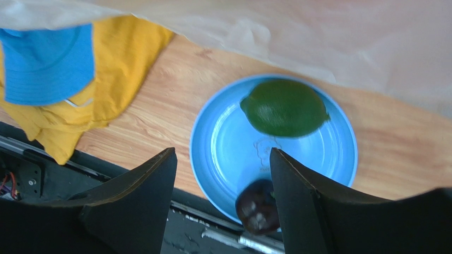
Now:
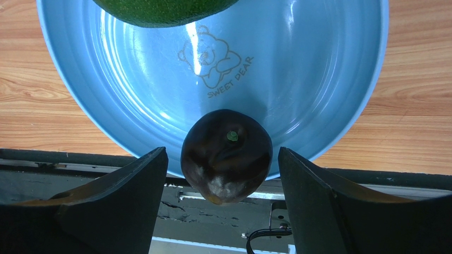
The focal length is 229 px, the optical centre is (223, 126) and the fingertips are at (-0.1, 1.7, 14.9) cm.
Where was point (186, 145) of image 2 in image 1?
[245, 191]
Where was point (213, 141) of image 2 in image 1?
[263, 193]
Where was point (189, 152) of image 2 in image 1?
[247, 195]
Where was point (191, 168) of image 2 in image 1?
[247, 203]
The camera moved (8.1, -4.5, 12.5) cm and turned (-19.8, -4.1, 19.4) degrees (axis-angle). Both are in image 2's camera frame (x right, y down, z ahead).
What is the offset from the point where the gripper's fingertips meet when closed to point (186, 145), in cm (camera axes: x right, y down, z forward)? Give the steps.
Match in image 1: (245, 191)
Lens distortion: small
Without the rotation = (245, 191) rotated by (19.8, 4.1, -19.4) degrees = (267, 98)
Shift in x = 267 - 186 = 81 px
Pixels from centre = 267 - 223 = 44 px
Depth = (focal length * move right - pixels from centre * move ahead) / shift = (229 * 8.1 - 44 * 12.5) / 81 = (1854.9 - 550) / 81 = 1304.9 / 81 = 16.1 cm
Right of the camera = (x - centre x) * depth / focal length = (186 - 223) * 16.1 / 229 = -2.6 cm
Down from the camera = (y - centre y) * depth / focal length = (145 - 126) * 16.1 / 229 = 1.3 cm
From the fingertips = (right, down, depth) - fingertips = (-2.6, 1.3, 16.1) - (-0.1, 1.7, 14.9) = (-2.5, -0.4, 1.2) cm
Between the fingers? maybe
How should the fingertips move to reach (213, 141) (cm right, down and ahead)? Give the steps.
Match in image 1: (263, 193)
Lens distortion: small
Without the rotation = (263, 193) rotated by (19.8, 4.1, -19.4) degrees = (285, 94)
Shift in x = 285 - 213 = 72 px
Pixels from centre = 285 - 223 = 62 px
Depth = (focal length * move right - pixels from centre * move ahead) / shift = (229 * 8.1 - 62 * 12.5) / 72 = (1854.9 - 775) / 72 = 1079.9 / 72 = 15.0 cm
Right of the camera = (x - centre x) * depth / focal length = (213 - 223) * 15.0 / 229 = -0.7 cm
Down from the camera = (y - centre y) * depth / focal length = (141 - 126) * 15.0 / 229 = 1.0 cm
From the fingertips = (right, down, depth) - fingertips = (-0.7, 1.0, 15.0) - (-0.1, 1.7, 14.9) = (-0.6, -0.7, 0.1) cm
Between the fingers? maybe
